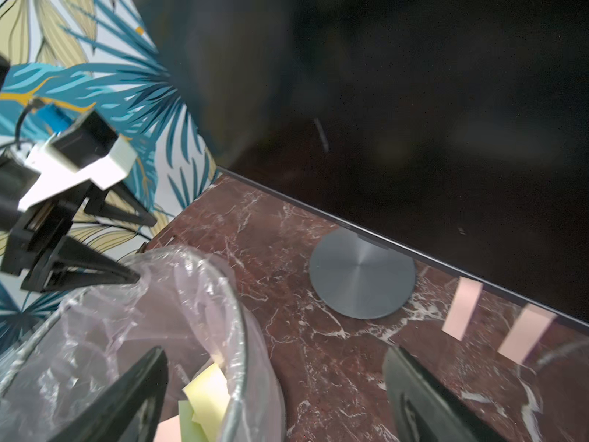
How far off is pixel (x=210, y=211) from whoever took this picture? Use centimetres. Reply in plain English. -> 71.6 cm.
Depth reading at pixel (x=370, y=153)? Use centimetres. Reply in plain English. -> I'd say 25.8 cm.
whats closer to the camera pixel (x=360, y=139) or pixel (x=363, y=299)
Reply in plain English. -> Pretty sure it's pixel (x=360, y=139).
Range to pixel (x=511, y=277)? Use centimetres. Reply in plain English. -> About 26.3 cm.
Checking: how far is pixel (x=123, y=314) from my camera right now? Use centimetres. Reply in plain English. -> Approximately 27.5 cm.
How much distance separates the camera from pixel (x=286, y=143)? Use centimetres. Reply in plain English. -> It's 32.8 cm away.
